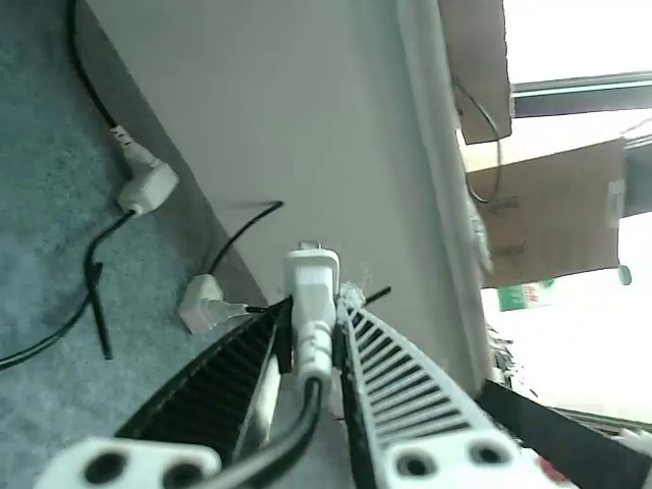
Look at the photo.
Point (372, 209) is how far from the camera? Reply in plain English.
Point (372, 209) appears at a camera distance of 20.0in.
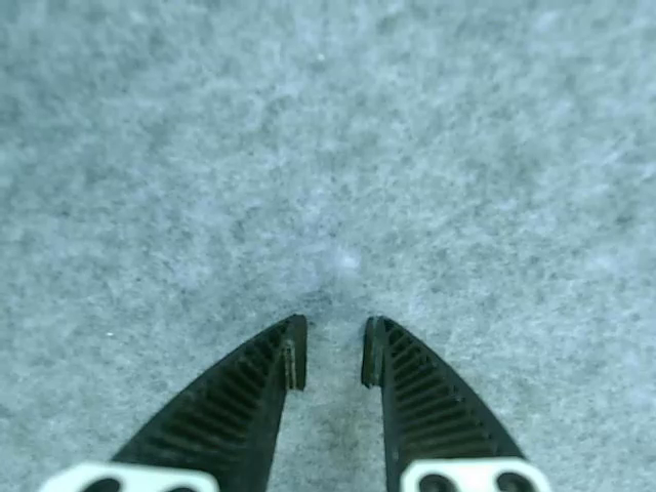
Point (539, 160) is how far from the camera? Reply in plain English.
Point (539, 160) appears at a camera distance of 4.1in.
